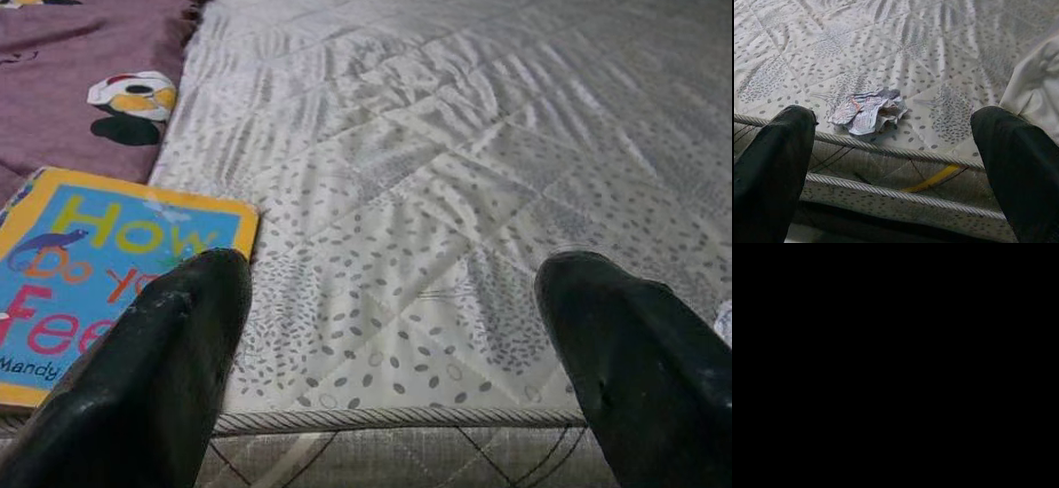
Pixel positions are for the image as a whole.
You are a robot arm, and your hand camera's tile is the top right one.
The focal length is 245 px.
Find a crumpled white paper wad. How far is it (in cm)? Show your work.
Position in the image: (869, 111)
Opposite edges: (828, 120), (905, 105)
Size in the image = sqrt((905 - 828)^2 + (120 - 105)^2) = 78 px
Physical size: about 10.7 cm
Depth = focal length * physical size / size in the image = 245 * 10.7 / 78 = 33.6 cm
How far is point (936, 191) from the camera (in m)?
0.325
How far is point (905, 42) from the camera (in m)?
0.465
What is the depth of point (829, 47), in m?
0.450
